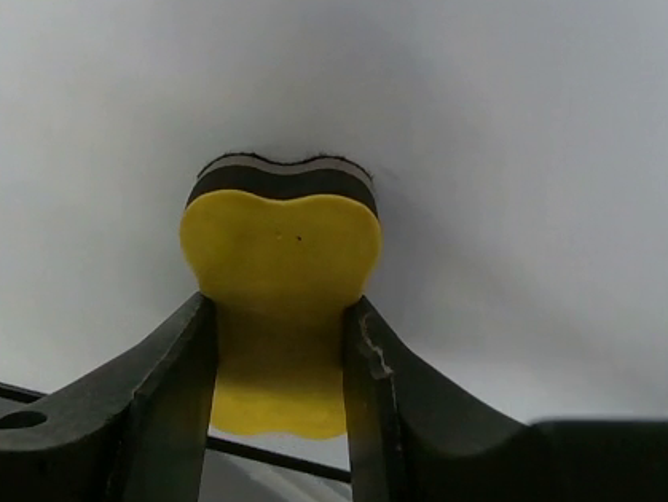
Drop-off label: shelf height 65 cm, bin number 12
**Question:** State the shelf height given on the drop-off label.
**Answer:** 65 cm

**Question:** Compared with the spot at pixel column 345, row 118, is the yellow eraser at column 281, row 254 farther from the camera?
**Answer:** No.

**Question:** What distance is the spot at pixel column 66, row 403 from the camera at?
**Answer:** The range from the camera to the spot at pixel column 66, row 403 is 8cm.

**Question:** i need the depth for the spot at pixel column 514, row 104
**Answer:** The spot at pixel column 514, row 104 appears at a camera distance of 16cm.

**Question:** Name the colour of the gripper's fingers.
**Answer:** They are black or very dark grey.

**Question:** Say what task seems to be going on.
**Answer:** The gripper seems to be wiping the pale surface with an eraser-like object, or picking it up or placing it there.

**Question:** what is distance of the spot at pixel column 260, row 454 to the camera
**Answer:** The spot at pixel column 260, row 454 appears at a camera distance of 26cm.

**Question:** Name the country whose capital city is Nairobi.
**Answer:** Kenya

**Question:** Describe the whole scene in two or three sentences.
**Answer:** Two dark gripper fingers hold a yellow object with wavy ends and a black and grey layered edge. It is against or just above a plain, pale grey-white surface. A thin dark line crosses the lower left of the view.

